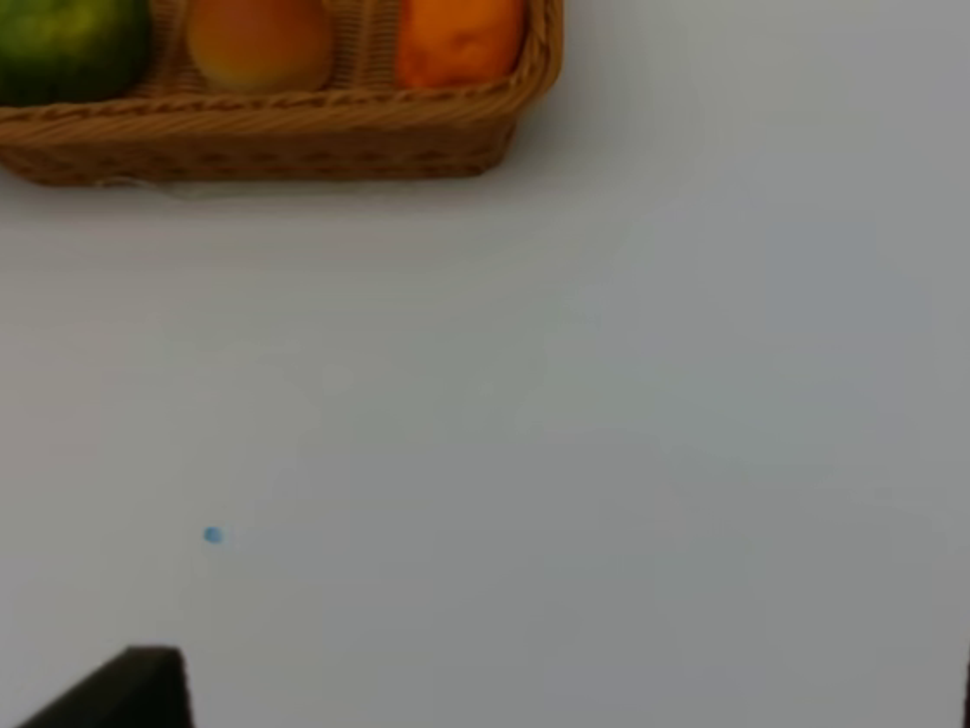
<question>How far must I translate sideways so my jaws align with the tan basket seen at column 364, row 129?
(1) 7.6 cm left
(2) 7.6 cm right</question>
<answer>1</answer>
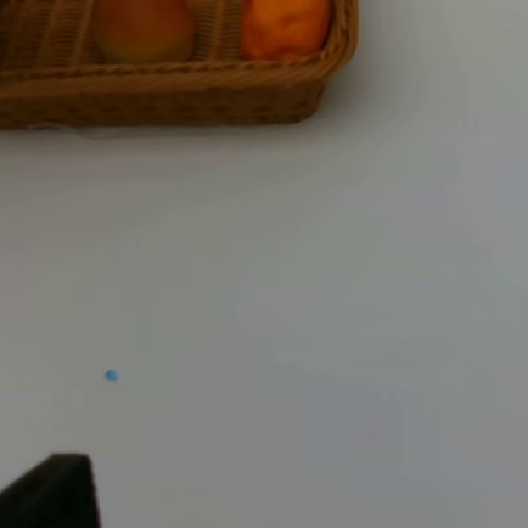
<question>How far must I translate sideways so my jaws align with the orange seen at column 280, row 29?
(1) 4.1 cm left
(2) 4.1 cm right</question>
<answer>1</answer>
